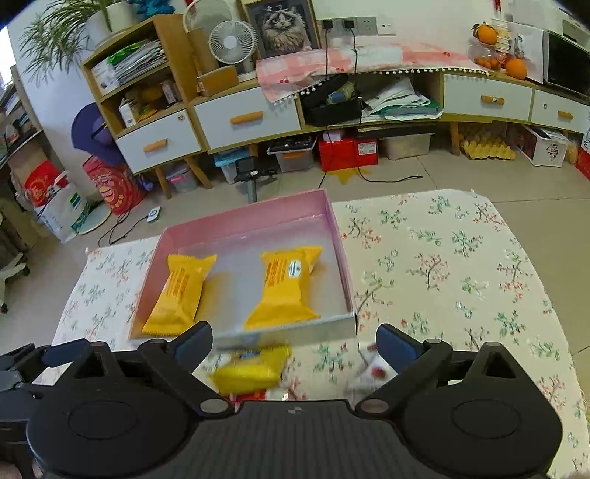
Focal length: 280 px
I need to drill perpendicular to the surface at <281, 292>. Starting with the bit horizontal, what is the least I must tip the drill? Roughly 86 degrees.
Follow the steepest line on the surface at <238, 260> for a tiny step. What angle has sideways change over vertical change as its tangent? Roughly 88 degrees.
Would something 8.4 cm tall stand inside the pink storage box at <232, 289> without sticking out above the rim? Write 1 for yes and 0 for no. 0
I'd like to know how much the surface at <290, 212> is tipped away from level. Roughly 84 degrees.
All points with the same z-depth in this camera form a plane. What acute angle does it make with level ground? Roughly 47 degrees.
